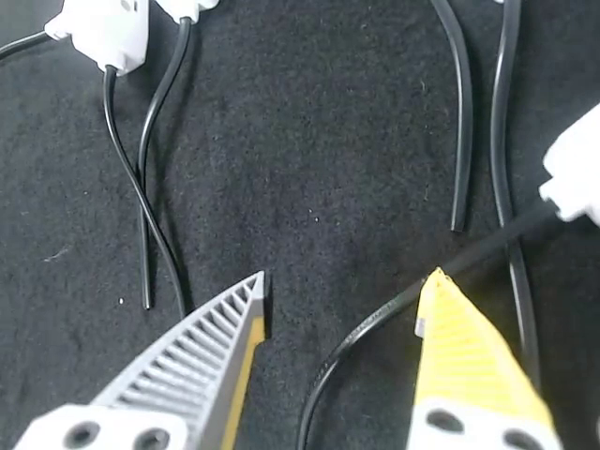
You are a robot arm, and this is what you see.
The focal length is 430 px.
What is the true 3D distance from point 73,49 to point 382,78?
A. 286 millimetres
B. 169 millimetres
B
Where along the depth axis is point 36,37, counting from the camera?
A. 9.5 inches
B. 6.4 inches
A
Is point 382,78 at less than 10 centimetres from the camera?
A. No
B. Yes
A
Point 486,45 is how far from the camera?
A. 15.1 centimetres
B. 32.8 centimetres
A
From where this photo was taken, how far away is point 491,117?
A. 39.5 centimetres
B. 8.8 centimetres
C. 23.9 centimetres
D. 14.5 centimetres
D
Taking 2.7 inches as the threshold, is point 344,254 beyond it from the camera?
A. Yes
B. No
A
